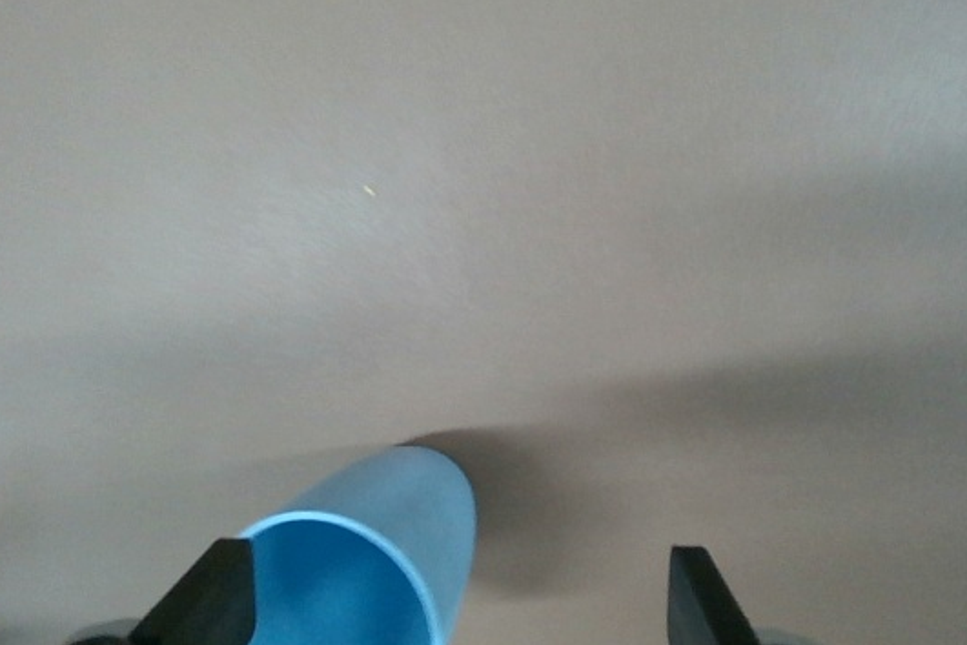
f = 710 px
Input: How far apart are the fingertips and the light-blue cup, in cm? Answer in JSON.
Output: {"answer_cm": 16.1}
